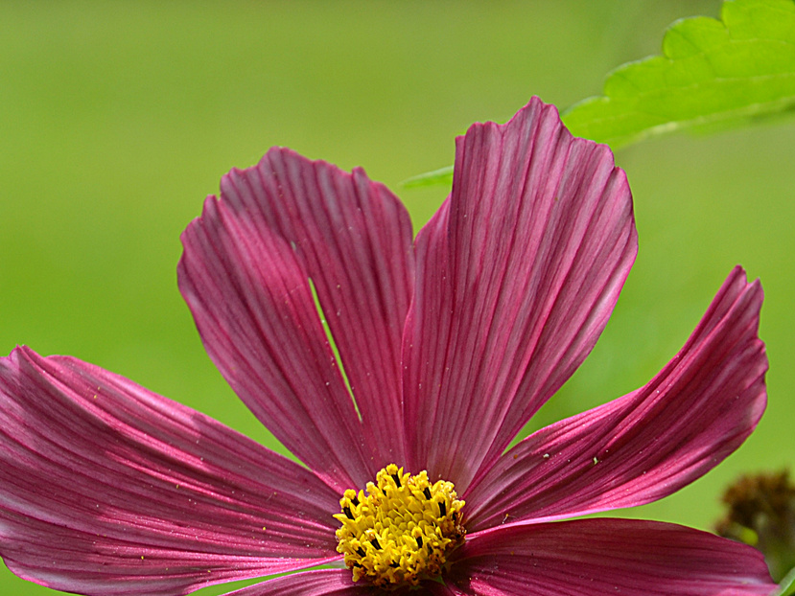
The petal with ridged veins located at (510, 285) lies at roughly 184 mm from the camera.
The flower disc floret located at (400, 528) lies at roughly 185 mm from the camera.
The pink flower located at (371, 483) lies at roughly 198 mm from the camera.
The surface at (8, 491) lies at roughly 181 mm from the camera.
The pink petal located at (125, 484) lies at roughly 190 mm from the camera.
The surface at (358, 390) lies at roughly 197 mm from the camera.
